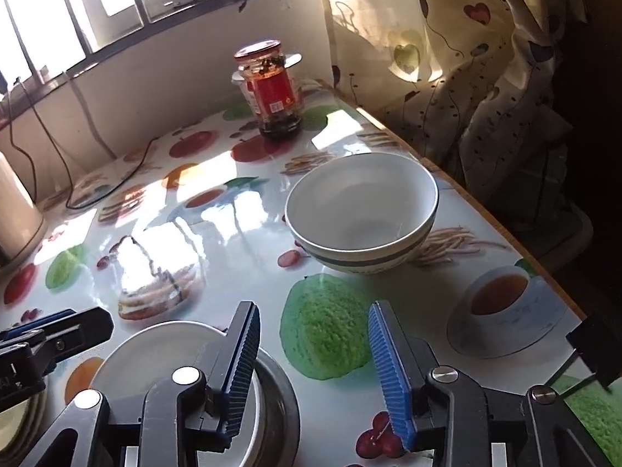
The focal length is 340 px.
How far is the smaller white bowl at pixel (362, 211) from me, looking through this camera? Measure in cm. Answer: 28 cm.
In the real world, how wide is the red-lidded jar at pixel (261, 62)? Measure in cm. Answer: 6 cm.
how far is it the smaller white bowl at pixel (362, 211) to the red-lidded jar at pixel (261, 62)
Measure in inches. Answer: 10 in.
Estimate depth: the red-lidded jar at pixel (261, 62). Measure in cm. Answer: 40 cm.
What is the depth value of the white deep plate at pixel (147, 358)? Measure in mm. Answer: 170 mm.
